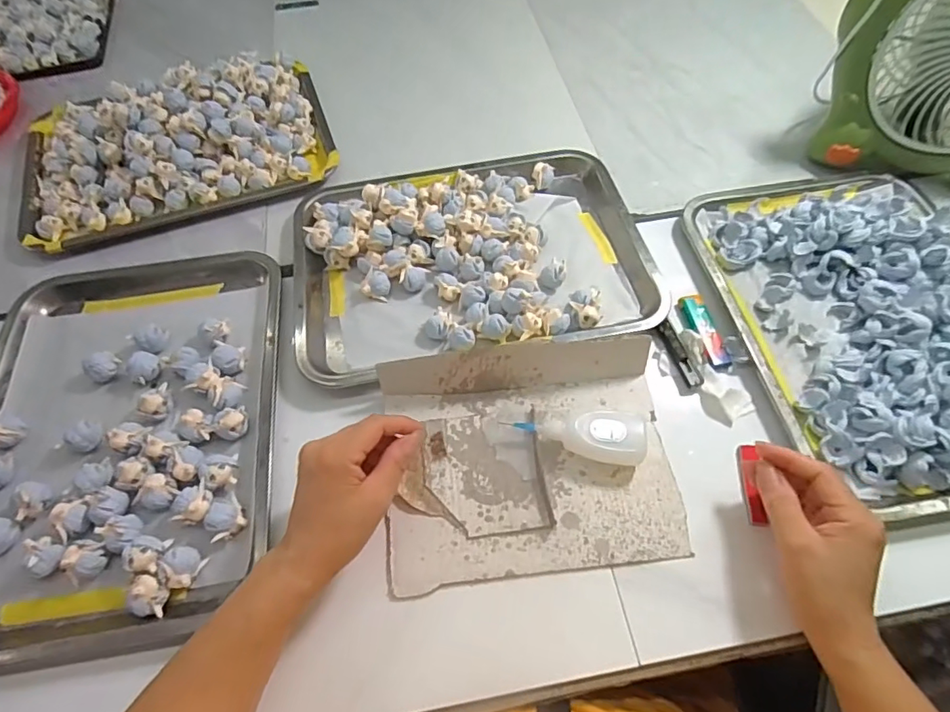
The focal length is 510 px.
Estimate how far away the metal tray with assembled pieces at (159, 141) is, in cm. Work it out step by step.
Edges: (22, 187), (320, 106)
Actual size ~ 37.4 cm
Size in pixels = sqrt((320 - 22)**2 + (187 - 106)**2) = 309 px
Depth = focal length * actual size / size in pixels = 510 * 37.4 / 309 = 61.7 cm
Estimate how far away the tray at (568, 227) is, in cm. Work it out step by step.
Edges: (293, 339), (658, 269)
Actual size ~ 38.0 cm
Size in pixels = sqrt((658 - 293)**2 + (339 - 269)**2) = 372 px
Depth = focal length * actual size / size in pixels = 510 * 38.0 / 372 = 52.1 cm
